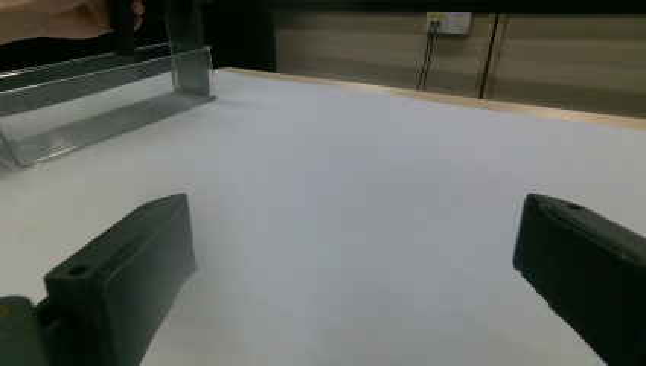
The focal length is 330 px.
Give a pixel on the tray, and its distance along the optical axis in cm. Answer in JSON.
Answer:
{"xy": [92, 121], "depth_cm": 36.0}

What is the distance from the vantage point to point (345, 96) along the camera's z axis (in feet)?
1.561

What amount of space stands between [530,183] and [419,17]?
138.5cm

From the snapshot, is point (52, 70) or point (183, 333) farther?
point (52, 70)

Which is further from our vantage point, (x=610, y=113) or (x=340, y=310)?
(x=610, y=113)

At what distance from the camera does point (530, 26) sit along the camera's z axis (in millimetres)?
1288

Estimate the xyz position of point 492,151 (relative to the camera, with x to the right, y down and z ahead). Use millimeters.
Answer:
(163, -29, 315)

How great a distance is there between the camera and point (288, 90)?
515 mm

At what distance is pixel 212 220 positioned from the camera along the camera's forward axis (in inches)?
9.69

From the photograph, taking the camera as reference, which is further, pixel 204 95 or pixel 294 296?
pixel 204 95

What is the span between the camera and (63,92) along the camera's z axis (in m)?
0.330

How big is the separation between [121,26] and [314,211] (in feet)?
1.167

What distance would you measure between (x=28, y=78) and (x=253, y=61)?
45.42 inches

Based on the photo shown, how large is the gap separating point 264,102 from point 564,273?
437mm

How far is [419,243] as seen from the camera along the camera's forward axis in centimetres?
21.4

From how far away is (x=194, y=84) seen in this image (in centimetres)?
45.0

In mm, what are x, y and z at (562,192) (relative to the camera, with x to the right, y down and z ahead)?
(185, 8, 253)

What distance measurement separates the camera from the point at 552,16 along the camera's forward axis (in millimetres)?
1244
